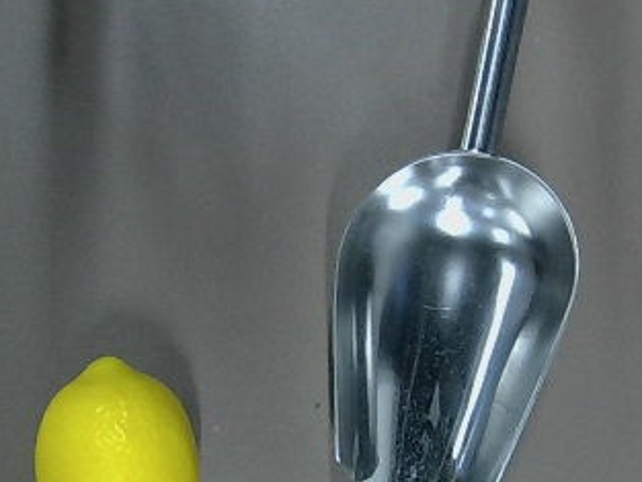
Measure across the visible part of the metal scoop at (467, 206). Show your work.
Physical span ≈ 8.0 cm
Opposite edges: (384, 181), (574, 240)
Apparent span = √((574 - 384)² + (240 - 181)²) = 199 px
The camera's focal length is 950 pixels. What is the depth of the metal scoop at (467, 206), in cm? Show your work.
Distance from the camera = focal length × physical span / apparent span = 950 × 8.0 / 199 = 38.2 cm
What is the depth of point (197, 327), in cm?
41.7
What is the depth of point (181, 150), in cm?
41.8
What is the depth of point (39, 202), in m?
0.416
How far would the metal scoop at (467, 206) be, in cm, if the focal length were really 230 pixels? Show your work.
Distance from the camera = focal length × physical span / apparent span = 230 × 8.0 / 199 = 9.2 cm
